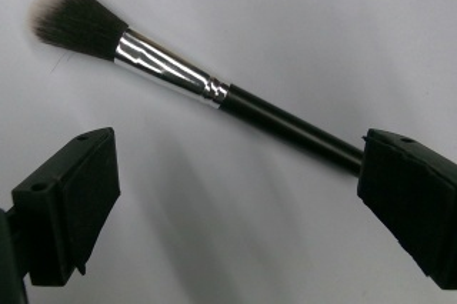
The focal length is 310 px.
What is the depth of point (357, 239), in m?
0.147
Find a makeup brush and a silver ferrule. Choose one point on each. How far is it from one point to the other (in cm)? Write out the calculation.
Makeup brush: at (76, 23), depth ≈ 11.4 cm
Silver ferrule: at (140, 54), depth ≈ 12.1 cm
Offset in the image plane ≈ 2.4 cm
Depth offset = 12.1 - 11.4 = 0.7 cm
Distance = √(offset in the image plane² + depth offset²) = √(2.4² + 0.7²) = 2.5 cm
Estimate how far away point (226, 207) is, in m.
0.139
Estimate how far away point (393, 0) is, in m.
0.142
